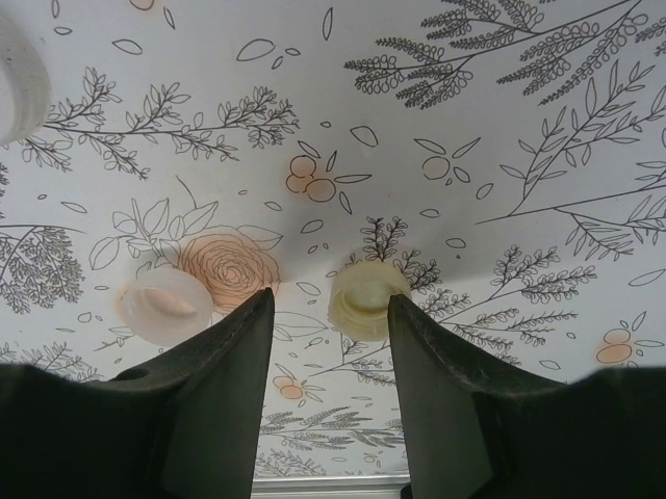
Does aligning the hand with the pale translucent cap located at (x=364, y=288) involve moving right?
Yep

Check: the translucent white cap located at (x=24, y=78) lies to the left of the end effector?
Yep

Quick check: fingertips to the translucent white cap located at (x=24, y=78), along the approach axis, how far? Answer in cm. Digits only.
2.8

